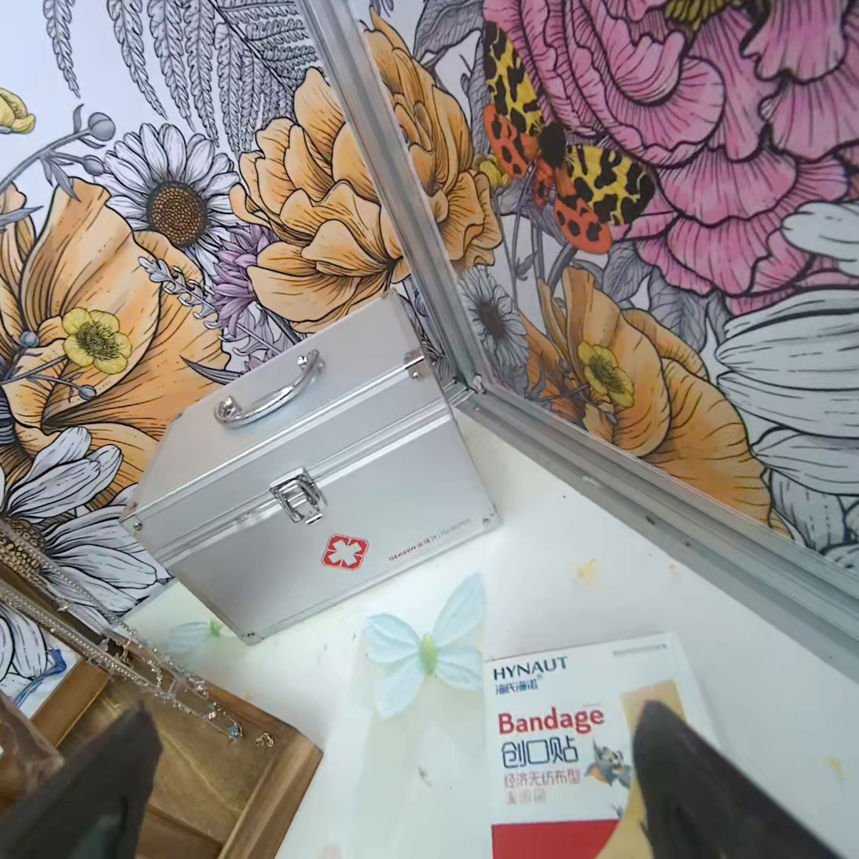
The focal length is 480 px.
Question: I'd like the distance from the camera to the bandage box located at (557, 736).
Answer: about 23 cm

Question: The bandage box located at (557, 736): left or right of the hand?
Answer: right

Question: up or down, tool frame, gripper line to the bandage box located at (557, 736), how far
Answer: down: 13 cm

